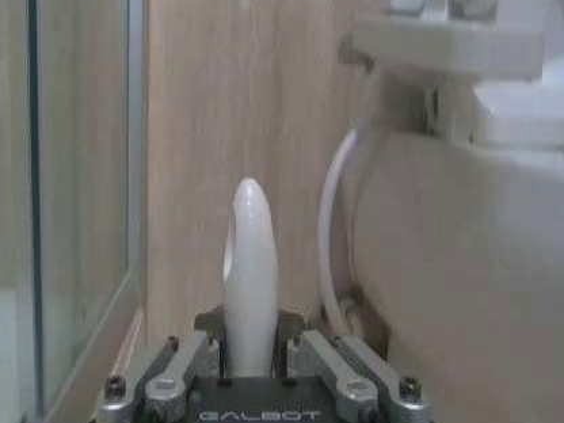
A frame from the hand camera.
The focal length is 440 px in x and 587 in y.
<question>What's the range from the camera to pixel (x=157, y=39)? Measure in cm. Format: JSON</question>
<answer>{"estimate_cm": 73.1}</answer>
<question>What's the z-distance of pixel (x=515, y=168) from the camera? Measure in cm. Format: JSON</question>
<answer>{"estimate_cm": 38.0}</answer>
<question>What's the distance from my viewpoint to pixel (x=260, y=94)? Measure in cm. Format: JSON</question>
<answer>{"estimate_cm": 75.8}</answer>
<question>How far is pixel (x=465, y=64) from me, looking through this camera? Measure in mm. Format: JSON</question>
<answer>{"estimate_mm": 314}</answer>
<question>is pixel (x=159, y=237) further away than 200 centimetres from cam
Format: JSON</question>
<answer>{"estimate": false}</answer>
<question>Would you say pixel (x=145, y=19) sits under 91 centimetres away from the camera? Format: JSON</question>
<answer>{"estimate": true}</answer>
